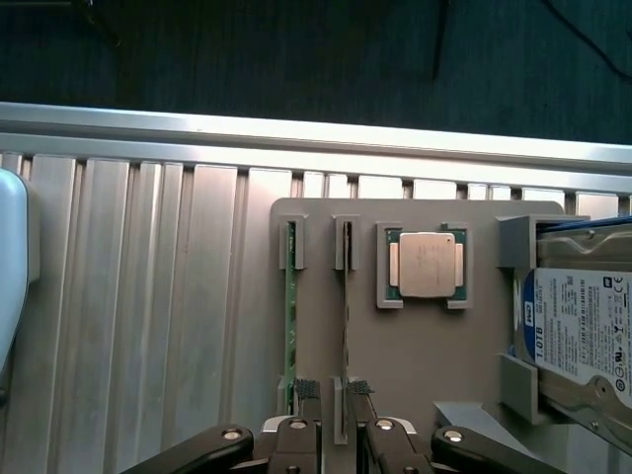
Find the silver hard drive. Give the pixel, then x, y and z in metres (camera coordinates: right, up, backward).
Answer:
(583,337), at (0.137, -0.049, -0.196)

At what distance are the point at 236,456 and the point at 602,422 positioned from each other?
18.2 centimetres

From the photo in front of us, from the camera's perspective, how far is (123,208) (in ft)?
0.921

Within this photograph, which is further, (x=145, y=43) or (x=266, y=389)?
(x=145, y=43)

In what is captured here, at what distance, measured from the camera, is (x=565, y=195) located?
285 mm

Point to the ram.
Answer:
[288,316]

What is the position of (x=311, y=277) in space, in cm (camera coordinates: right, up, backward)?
(-0.3, -2.5, -27.2)

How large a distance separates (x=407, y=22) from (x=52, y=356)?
1262 millimetres

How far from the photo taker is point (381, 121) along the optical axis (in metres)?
1.150

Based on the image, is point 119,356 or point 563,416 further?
point 119,356

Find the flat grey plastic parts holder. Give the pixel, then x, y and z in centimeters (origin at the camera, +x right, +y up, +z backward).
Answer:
(415, 366), at (6.9, -8.7, -26.9)

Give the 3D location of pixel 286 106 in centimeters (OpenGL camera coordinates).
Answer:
(-8.4, 40.0, -114.5)

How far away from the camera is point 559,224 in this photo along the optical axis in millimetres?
234

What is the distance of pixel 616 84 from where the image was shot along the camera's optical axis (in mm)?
1181

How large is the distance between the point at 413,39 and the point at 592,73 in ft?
1.843

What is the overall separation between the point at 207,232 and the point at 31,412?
178 mm

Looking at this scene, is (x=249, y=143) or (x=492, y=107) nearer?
(x=249, y=143)

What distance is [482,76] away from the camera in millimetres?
1168

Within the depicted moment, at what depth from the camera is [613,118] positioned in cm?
117.0

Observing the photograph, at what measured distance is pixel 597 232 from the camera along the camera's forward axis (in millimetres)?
190
